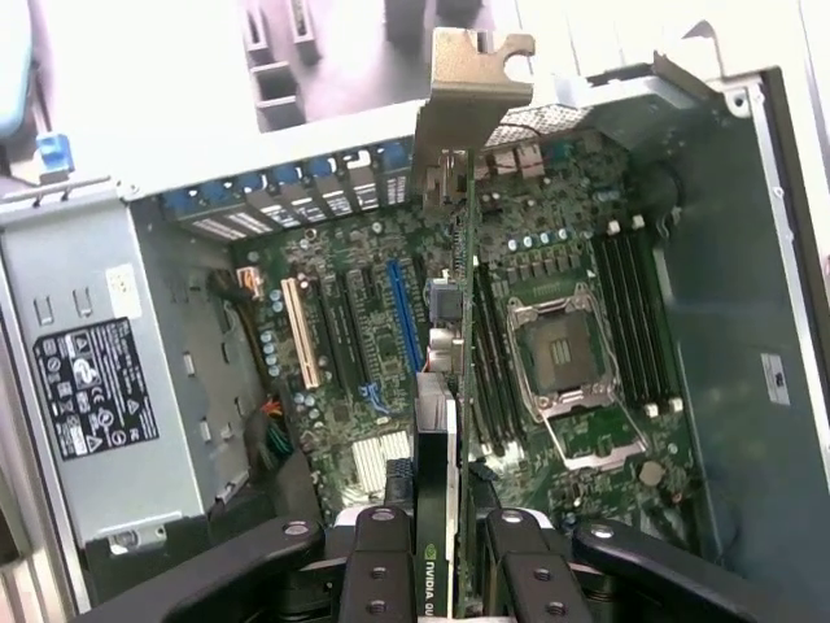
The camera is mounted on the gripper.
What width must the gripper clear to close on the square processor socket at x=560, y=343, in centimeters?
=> approximately 7.9 cm
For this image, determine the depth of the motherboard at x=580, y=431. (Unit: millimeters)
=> approximately 413 mm
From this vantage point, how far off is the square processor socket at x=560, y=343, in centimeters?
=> approximately 40.9 cm
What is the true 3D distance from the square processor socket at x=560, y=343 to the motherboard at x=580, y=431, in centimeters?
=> approximately 7.4 cm
